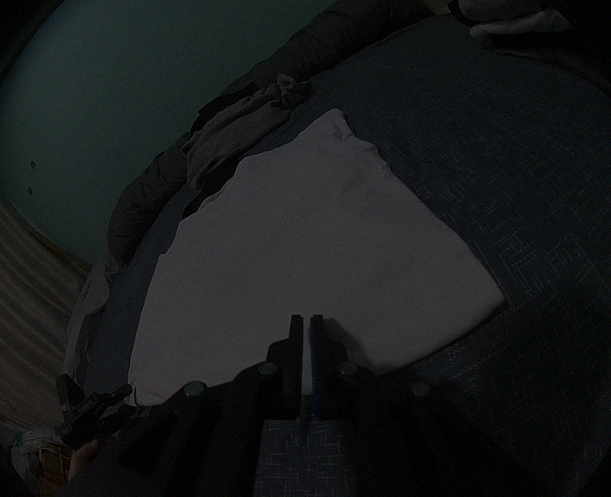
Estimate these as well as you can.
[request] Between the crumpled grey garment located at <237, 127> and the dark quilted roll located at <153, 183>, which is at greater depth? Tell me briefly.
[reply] Farther: the dark quilted roll
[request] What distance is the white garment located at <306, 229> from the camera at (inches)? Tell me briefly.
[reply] Estimated at 7.1 inches.
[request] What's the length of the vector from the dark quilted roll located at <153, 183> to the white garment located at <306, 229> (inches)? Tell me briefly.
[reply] Straight line: 37.2 inches.
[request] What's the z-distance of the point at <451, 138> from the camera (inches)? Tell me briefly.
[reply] Close to 5.8 inches.
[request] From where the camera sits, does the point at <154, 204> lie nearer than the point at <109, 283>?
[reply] Yes
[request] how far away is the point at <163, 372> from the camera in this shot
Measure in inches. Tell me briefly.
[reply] Somewhere near 8.4 inches.
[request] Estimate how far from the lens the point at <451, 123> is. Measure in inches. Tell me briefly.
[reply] About 6.1 inches.
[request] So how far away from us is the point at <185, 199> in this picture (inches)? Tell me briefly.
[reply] 25.6 inches from the camera.
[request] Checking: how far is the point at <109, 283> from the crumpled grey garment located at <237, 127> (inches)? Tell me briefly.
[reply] Approximately 46.1 inches.
